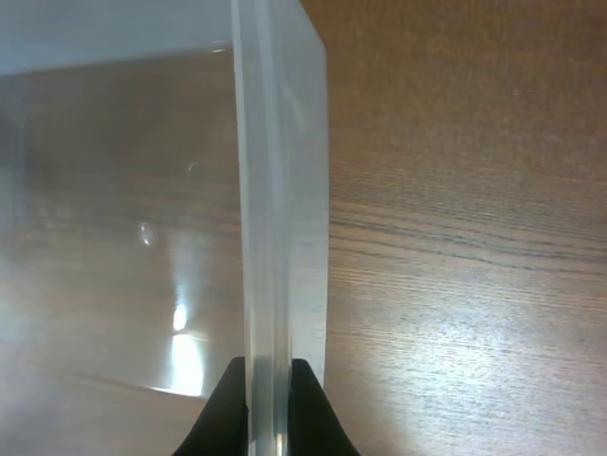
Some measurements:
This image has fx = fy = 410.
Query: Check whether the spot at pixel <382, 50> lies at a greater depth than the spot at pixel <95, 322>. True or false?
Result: false
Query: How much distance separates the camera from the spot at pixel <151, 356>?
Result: 318 millimeters
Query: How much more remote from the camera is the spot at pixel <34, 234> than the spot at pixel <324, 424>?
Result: 229 millimeters
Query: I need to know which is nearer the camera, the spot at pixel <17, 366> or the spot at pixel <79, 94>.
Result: the spot at pixel <79, 94>
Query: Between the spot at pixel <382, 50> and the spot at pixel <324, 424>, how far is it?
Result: 254 millimeters
